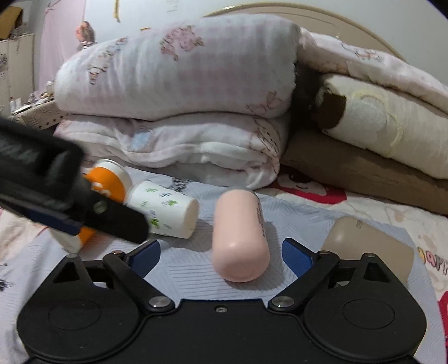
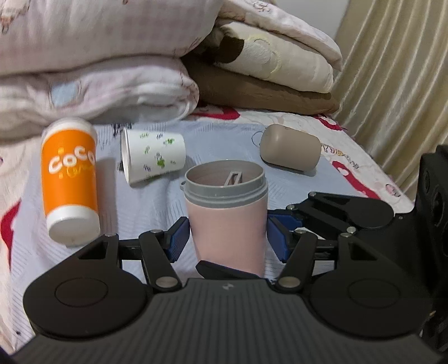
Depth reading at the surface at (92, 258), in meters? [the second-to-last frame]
~0.230 m

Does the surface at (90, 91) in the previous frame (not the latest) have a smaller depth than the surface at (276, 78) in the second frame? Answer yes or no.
Yes

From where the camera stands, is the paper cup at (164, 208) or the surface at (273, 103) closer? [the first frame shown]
The paper cup at (164, 208)

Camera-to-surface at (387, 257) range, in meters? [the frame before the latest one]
~0.151 m

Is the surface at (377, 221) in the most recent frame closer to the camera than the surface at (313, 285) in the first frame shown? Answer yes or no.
No

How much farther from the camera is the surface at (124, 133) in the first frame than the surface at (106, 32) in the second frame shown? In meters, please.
0.189 m

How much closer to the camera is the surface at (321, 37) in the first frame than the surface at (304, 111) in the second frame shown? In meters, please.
0.414 m

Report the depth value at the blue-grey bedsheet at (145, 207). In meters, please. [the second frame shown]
~0.241 m

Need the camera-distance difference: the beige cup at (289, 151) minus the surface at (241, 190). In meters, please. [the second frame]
~0.243 m

